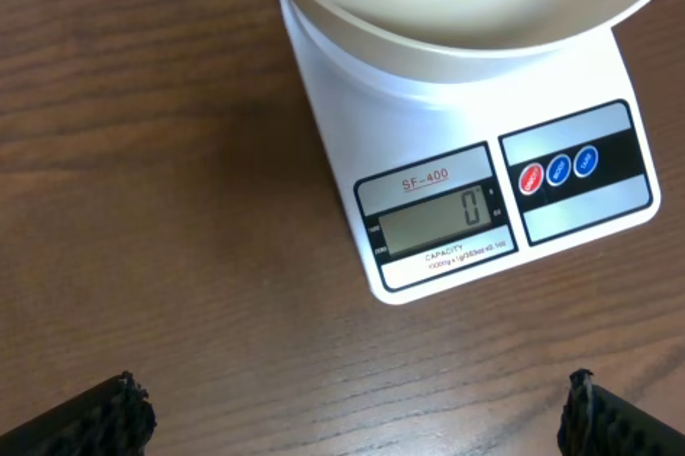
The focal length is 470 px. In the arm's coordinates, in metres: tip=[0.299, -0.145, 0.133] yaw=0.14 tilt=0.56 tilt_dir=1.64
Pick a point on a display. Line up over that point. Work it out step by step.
Display: pixel (448, 216)
Where the gripper would land: (343, 341)
Offset right in the image ≈ 0.048 m
Offset up in the image ≈ 0.060 m
Image right, in the arm's axes = (cos(yaw), sin(yaw)) = (cos(0.14), sin(0.14)) = (0.990, 0.140)
Image up, in the arm's axes = (-sin(yaw), cos(yaw)) = (-0.140, 0.990)
Move = offset right × image right + offset up × image up = 0.048 × (0.990, 0.140) + 0.060 × (-0.140, 0.990) = (0.039, 0.066) m
New position = tip + move = (0.299, -0.145) + (0.039, 0.066) = (0.338, -0.079) m
Length of the move = √(0.039² + 0.066²) = 0.077 m
Lined up before moving (within 0.02 m)? 0.077 ≥ 0.02, so no
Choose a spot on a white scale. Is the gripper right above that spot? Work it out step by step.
White scale: pixel (493, 170)
Where the gripper would land: (343, 341)
Offset right in the image ≈ 0.069 m
Offset up in the image ≈ 0.082 m
Image right, in the arm's axes = (cos(yaw), sin(yaw)) = (cos(0.14), sin(0.14)) = (0.990, 0.140)
Image up, in the arm's axes = (-sin(yaw), cos(yaw)) = (-0.140, 0.990)
Move = offset right × image right + offset up × image up = 0.069 × (0.990, 0.140) + 0.082 × (-0.140, 0.990) = (0.057, 0.091) m
New position = tip + move = (0.299, -0.145) + (0.057, 0.091) = (0.356, -0.054) m
Length of the move = √(0.057² + 0.091²) = 0.107 m
Lined up (within 0.02 m)? 0.107 ≥ 0.02, so no
